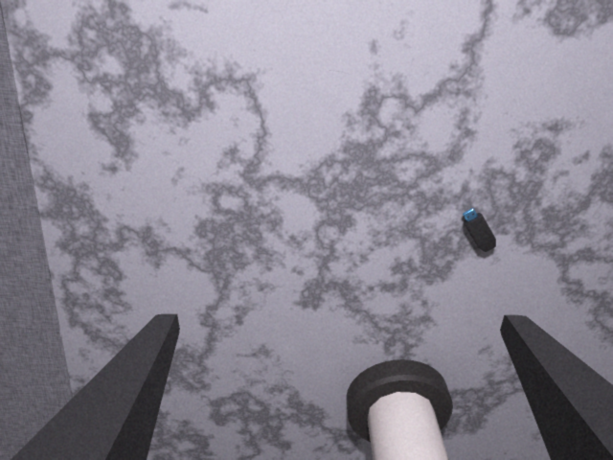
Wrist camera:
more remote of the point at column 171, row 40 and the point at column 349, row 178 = point at column 349, row 178
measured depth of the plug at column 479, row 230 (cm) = 32.9
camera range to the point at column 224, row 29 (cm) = 27.1
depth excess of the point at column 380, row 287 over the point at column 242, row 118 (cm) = 6.5
